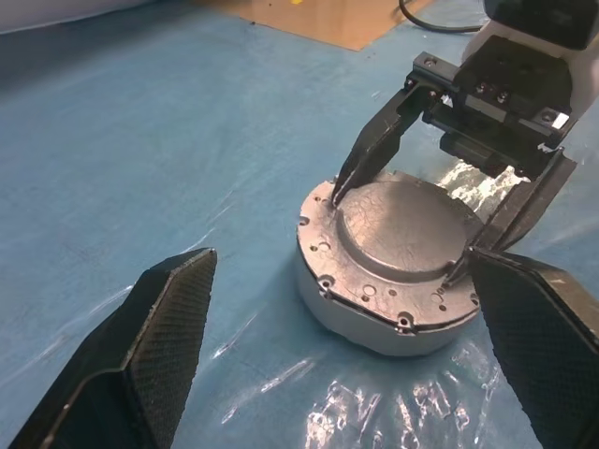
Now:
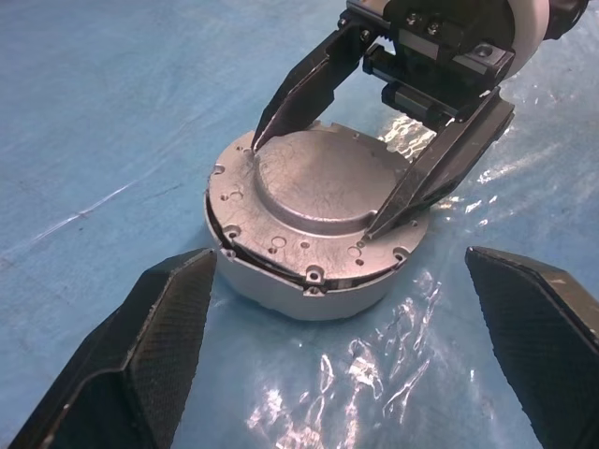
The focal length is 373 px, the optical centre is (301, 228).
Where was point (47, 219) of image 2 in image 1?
[105, 289]
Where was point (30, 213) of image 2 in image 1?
[89, 283]
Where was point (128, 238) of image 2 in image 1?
hidden
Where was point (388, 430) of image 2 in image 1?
out of view
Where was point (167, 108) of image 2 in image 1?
[215, 174]
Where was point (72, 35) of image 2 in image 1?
[128, 102]
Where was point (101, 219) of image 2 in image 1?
hidden
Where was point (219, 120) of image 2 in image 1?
[265, 186]
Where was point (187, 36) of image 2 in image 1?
[233, 100]
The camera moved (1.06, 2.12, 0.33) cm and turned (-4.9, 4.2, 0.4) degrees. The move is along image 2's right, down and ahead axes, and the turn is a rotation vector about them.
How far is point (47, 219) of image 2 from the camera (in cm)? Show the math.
Same point in image 1: (105, 289)
Lens distortion: small
With the camera's turn undone = (105, 289) rotated by (4.9, -4.2, -0.4) degrees = (71, 260)
Parallax in y = 260 - 219 = 41 px
Pixels from centre = 260 - 228 = 32 px
Depth = (focal length · move down - pixels from centre · move ahead) / parallax = (373 · 2.12 - 32 · 0.33) / 41 = (790.76 - 10.56) / 41 = 780.2 / 41 = 19.0 cm
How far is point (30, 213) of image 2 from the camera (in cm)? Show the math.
Same point in image 1: (89, 283)
Lens distortion: small
With the camera's turn undone = (89, 283) rotated by (4.9, -4.2, -0.4) degrees = (54, 254)
Parallax in y = 254 - 213 = 41 px
Pixels from centre = 254 - 228 = 26 px
Depth = (focal length · move down - pixels from centre · move ahead) / parallax = (373 · 2.12 - 26 · 0.33) / 41 = (790.76 - 8.58) / 41 = 782.18 / 41 = 19.1 cm
